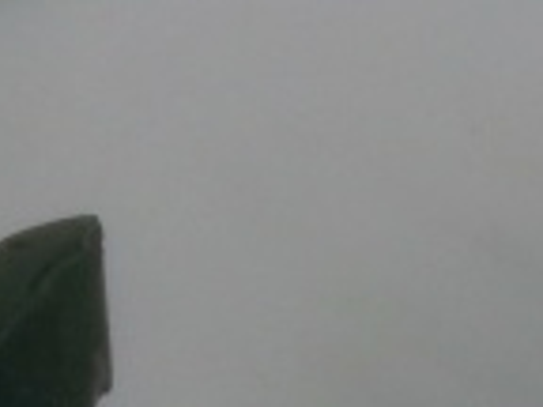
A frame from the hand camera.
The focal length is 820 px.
Let me know the depth of point [473, 43].
(1) 30 cm (2) 14 cm
1
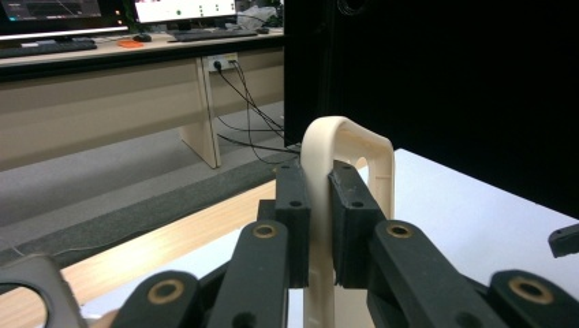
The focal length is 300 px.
Let me know the depth of point [160, 90].
(1) 305 cm (2) 148 cm
2
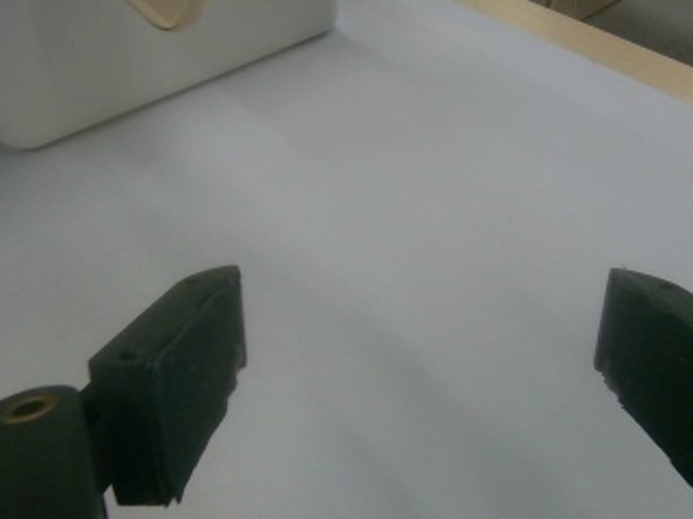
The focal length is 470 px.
Let me know the depth of point [176, 476].
(1) 11 cm (2) 7 cm (3) 4 cm
2
